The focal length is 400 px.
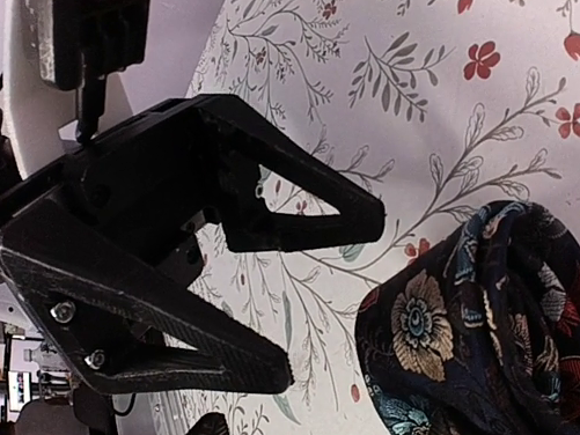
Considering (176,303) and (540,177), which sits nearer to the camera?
(176,303)

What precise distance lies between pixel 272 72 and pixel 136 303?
233 millimetres

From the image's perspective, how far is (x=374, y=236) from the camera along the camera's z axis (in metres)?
0.128

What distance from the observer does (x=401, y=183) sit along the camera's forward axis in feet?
0.519

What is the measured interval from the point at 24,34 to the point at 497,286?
0.449 feet

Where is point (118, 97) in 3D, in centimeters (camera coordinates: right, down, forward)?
(-6.7, -4.6, 13.9)

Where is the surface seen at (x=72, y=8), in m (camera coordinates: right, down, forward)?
(-0.058, -0.054, 0.083)

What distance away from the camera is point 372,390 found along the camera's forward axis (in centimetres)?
10.3

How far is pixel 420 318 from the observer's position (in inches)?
3.47

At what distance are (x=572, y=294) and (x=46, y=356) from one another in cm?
100.4

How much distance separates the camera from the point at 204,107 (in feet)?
0.467

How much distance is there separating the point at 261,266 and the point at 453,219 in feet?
0.473

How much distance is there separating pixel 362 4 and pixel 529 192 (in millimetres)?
146

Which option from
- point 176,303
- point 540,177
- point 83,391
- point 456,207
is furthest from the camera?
point 83,391

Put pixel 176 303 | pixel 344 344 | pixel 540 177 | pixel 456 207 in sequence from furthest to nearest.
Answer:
pixel 344 344 → pixel 456 207 → pixel 540 177 → pixel 176 303

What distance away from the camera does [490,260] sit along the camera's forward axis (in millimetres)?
77

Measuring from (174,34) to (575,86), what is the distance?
1.674 feet

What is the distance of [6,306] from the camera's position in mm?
356

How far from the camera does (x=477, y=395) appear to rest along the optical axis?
0.070 m

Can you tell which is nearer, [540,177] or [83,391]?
[540,177]

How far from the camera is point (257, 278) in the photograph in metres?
0.253

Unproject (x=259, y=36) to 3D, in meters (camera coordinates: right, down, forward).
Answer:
(-0.028, -0.154, 0.312)

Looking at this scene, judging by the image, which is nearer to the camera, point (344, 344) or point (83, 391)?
point (344, 344)
